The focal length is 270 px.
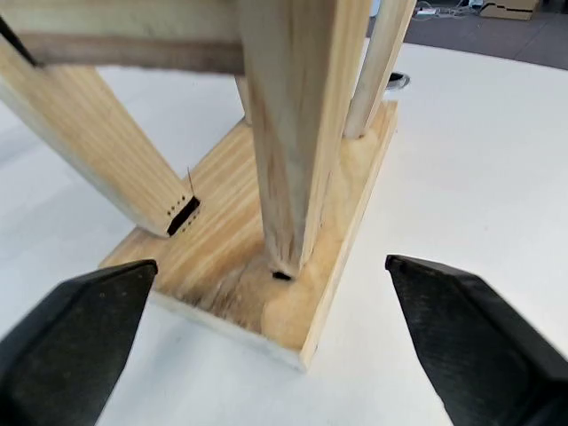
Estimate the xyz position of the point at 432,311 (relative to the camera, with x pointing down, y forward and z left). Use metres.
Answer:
(0.020, 0.074, -0.042)

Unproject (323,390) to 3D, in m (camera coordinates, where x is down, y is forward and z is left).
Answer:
(0.072, 0.128, -0.021)

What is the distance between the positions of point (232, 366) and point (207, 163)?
0.149 meters

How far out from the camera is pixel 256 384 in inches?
5.17

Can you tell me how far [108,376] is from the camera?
0.234 ft

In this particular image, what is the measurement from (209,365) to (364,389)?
78 mm

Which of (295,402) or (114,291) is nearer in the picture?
(114,291)

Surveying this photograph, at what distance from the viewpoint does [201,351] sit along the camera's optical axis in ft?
0.480

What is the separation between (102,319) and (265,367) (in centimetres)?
8.8

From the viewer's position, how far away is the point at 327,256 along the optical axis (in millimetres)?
144

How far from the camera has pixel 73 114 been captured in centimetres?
10.0

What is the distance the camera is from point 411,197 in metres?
0.189

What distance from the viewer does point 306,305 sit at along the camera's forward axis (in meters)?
0.129

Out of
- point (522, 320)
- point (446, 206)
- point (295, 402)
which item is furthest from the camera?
point (446, 206)

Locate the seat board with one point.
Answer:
(257, 231)

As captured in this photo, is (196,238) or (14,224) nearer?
(196,238)

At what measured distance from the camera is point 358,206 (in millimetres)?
169
